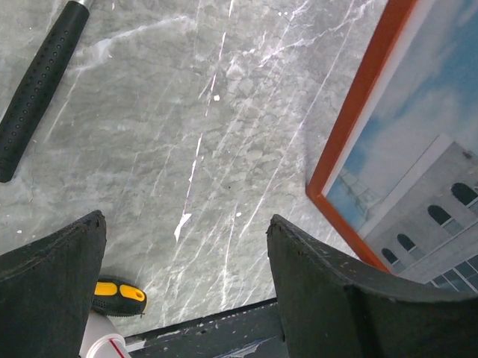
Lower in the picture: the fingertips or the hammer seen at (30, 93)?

the fingertips

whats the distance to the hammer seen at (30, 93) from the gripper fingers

0.138 metres

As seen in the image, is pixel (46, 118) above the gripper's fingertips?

yes

